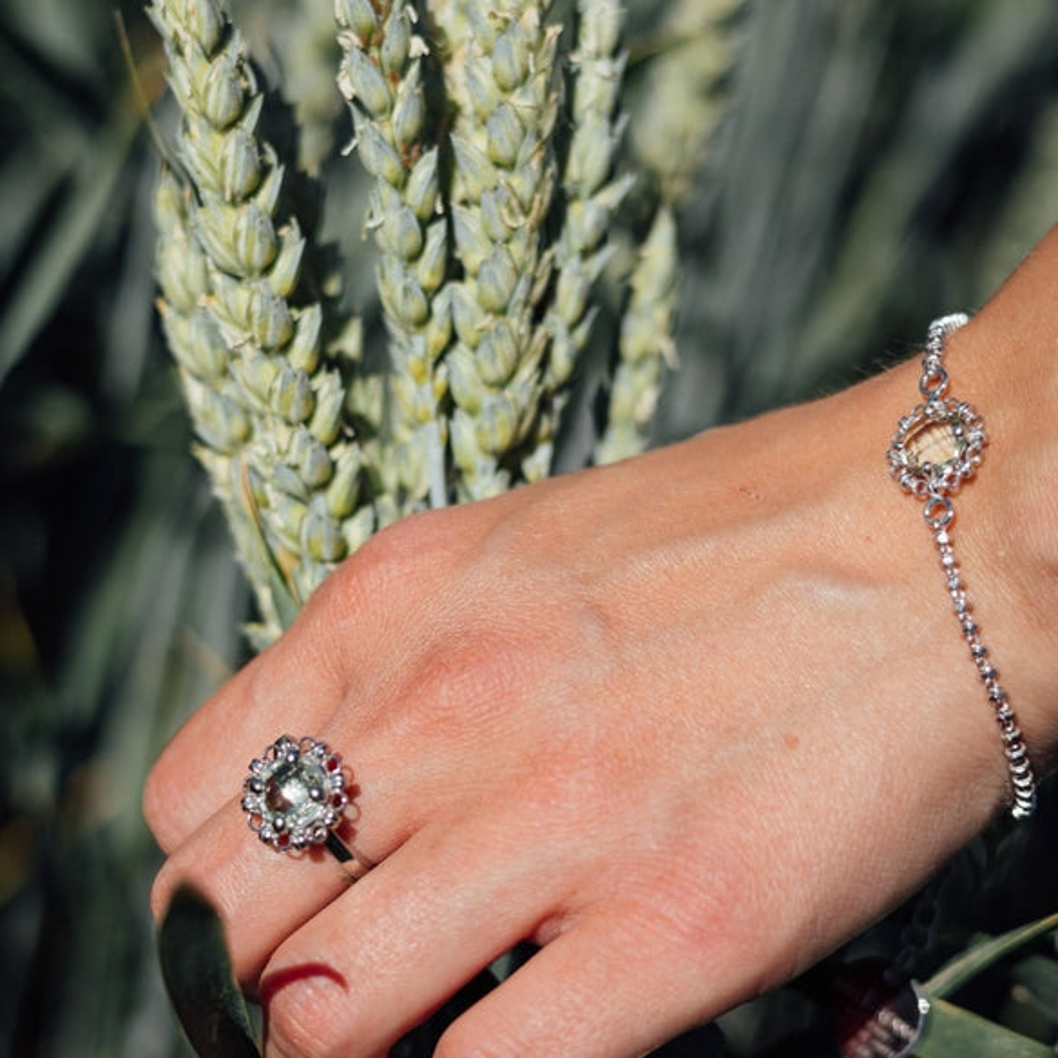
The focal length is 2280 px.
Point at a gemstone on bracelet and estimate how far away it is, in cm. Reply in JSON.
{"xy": [937, 446], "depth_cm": 26.1}
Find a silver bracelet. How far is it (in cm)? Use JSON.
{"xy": [933, 482], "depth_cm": 25.6}
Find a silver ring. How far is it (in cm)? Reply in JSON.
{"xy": [298, 796], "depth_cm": 25.0}
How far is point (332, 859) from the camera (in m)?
0.257
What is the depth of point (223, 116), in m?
0.258
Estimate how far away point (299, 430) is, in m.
0.270
